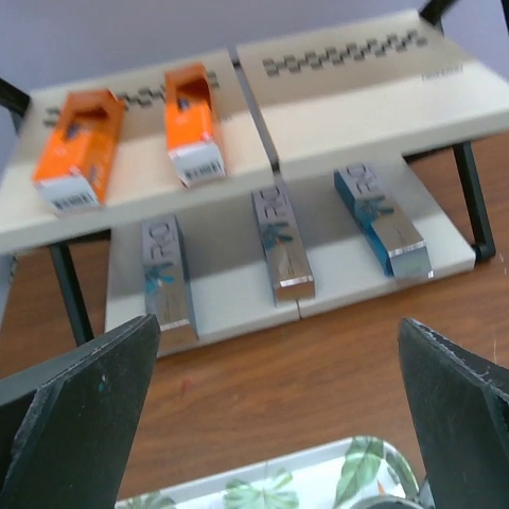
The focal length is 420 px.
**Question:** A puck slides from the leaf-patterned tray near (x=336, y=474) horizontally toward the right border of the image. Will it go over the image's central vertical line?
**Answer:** No

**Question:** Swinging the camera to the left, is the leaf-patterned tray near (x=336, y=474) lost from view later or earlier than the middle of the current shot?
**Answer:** Earlier

